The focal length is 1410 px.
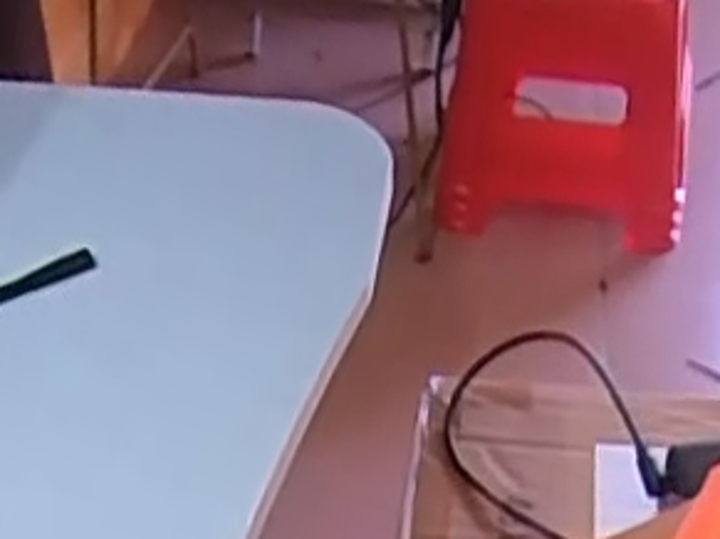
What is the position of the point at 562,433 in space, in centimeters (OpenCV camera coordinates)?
(12.1, 9.9, 83.6)

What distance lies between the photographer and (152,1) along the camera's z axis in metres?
2.25

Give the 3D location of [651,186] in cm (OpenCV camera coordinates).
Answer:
(36.2, -10.3, 171.6)

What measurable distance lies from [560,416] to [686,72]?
3.268ft

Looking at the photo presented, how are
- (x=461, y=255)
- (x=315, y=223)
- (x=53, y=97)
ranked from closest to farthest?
(x=315, y=223)
(x=53, y=97)
(x=461, y=255)

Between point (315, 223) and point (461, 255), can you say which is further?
point (461, 255)

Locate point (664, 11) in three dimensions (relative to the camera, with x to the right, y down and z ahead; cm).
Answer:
(36.5, -31.2, 166.1)

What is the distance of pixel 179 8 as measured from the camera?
226.7 centimetres

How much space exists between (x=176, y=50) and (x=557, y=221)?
873 millimetres

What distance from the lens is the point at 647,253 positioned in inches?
69.14

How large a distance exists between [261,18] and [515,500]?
162.3 centimetres

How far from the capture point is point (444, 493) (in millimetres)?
811

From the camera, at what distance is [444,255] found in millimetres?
1767

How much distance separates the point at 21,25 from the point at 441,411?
1143 mm

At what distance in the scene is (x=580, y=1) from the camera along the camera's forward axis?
1.68 meters

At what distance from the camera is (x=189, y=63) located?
2.37m

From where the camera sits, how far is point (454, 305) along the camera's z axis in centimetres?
177.5

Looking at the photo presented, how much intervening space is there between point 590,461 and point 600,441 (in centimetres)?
1.4

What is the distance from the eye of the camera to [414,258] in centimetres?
177.4

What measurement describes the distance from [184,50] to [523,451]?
165.8 centimetres

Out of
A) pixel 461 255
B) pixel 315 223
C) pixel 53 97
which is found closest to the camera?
pixel 315 223

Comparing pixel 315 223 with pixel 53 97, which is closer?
pixel 315 223
